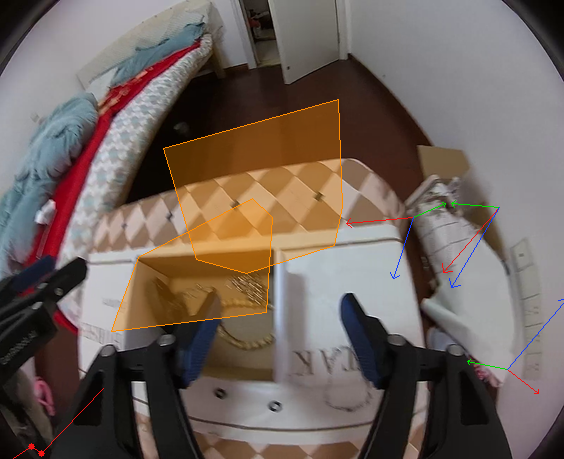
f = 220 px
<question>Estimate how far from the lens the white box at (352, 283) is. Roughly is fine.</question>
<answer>0.25 meters</answer>
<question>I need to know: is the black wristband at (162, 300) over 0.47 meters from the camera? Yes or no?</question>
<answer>no</answer>
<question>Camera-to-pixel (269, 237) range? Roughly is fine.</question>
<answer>0.29 meters</answer>
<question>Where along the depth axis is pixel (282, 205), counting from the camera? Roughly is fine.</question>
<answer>0.31 meters</answer>
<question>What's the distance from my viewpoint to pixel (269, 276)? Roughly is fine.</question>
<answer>0.26 meters</answer>
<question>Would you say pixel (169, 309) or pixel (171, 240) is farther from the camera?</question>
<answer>pixel (171, 240)</answer>
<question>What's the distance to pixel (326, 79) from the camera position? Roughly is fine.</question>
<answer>1.30 meters</answer>
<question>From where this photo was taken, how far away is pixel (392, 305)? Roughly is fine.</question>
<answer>0.23 meters</answer>
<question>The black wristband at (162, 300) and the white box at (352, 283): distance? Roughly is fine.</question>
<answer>0.23 meters</answer>
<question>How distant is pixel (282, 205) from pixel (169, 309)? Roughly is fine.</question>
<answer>0.20 meters</answer>
